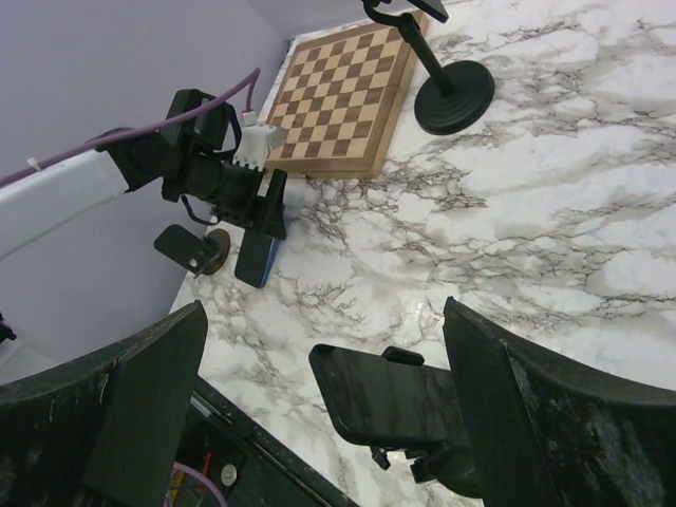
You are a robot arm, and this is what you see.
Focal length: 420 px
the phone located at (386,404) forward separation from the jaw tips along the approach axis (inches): 0.3
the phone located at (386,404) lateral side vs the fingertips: right
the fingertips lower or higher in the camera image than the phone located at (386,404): higher
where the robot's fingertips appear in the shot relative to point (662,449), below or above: above
